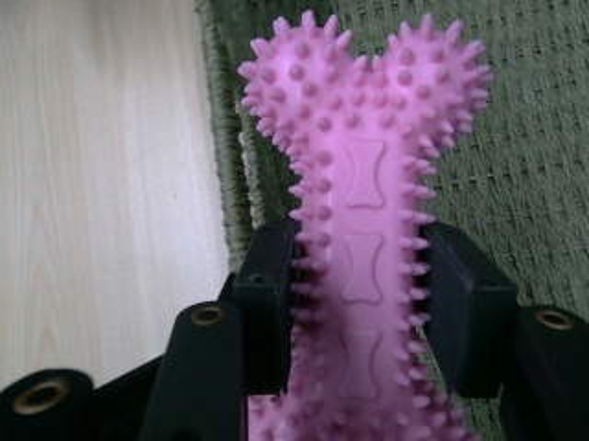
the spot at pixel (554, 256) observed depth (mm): 221
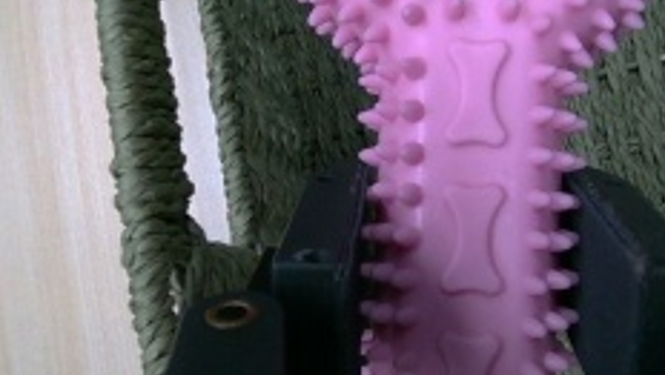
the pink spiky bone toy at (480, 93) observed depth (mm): 74
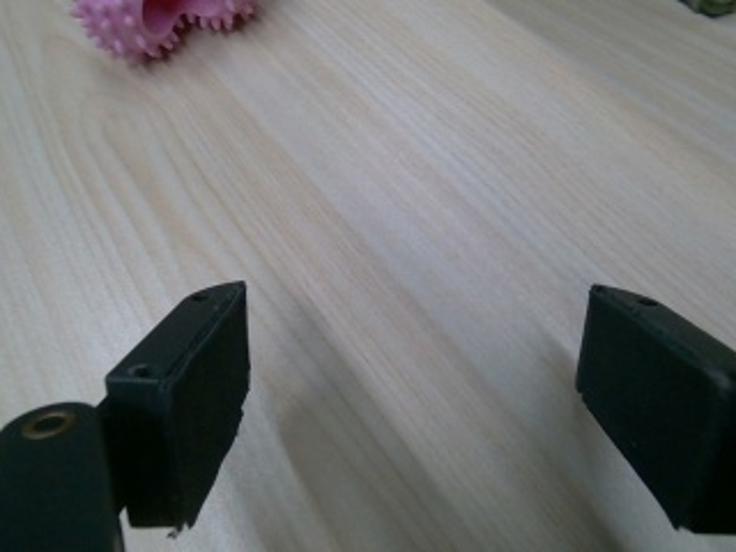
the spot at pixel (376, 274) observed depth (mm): 126
